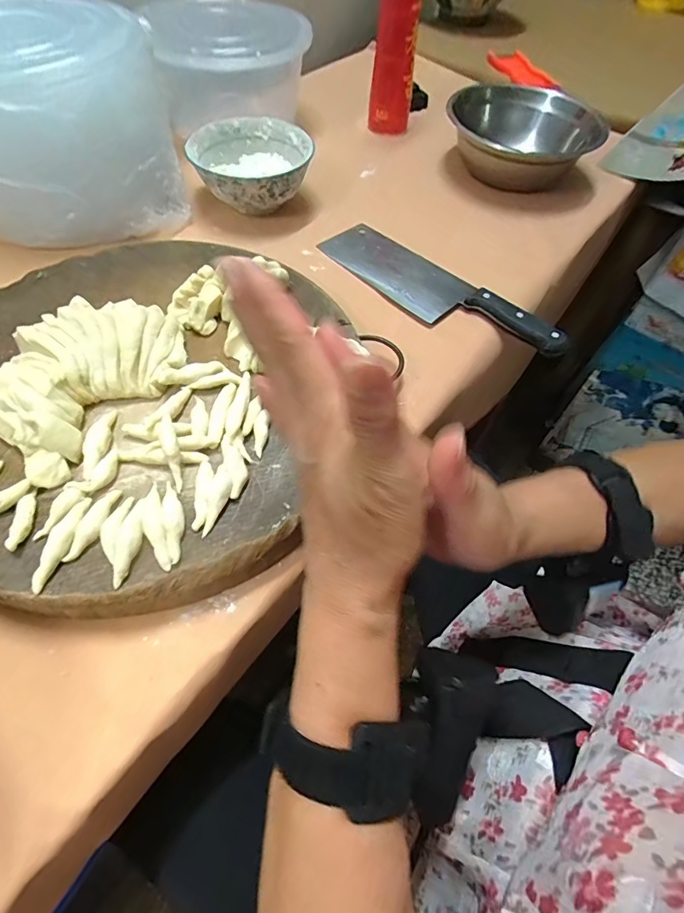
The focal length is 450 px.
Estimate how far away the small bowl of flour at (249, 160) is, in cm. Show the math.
Opposite edges: (184, 151), (314, 151)
True size across the line of sight ≈ 16.1 cm
Apparent size = 314 - 184 = 130 px
Depth = focal length · true size / apparent size = 450 · 16.1 / 130 = 55.7 cm
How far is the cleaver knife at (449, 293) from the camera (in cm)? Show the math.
Opposite edges: (328, 238), (554, 356)
True size across the line of sight ≈ 27.7 cm
Apparent size = √((554 - 328)² + (356 - 238)²) = 255 px
Depth = focal length · true size / apparent size = 450 · 27.7 / 255 = 48.9 cm
